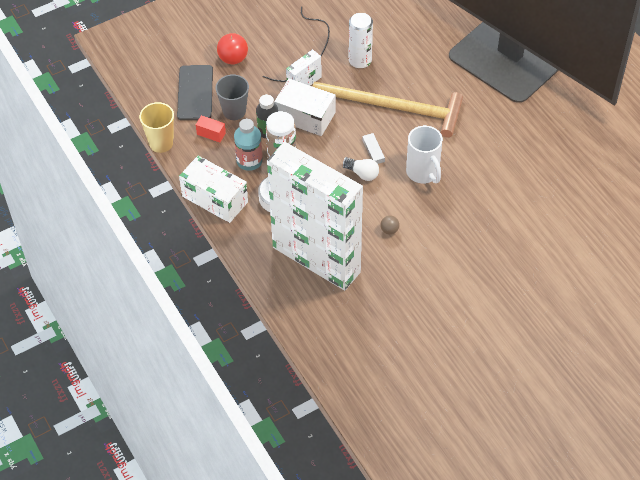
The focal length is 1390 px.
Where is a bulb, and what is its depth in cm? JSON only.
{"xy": [362, 168], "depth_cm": 297.3}
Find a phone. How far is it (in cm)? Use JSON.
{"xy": [195, 92], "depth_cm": 313.9}
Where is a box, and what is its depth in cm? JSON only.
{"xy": [315, 215], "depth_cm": 269.9}
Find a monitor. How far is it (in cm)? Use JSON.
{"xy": [548, 44], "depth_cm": 303.8}
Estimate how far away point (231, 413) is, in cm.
208.8
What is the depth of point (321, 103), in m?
3.045
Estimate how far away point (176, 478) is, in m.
2.977
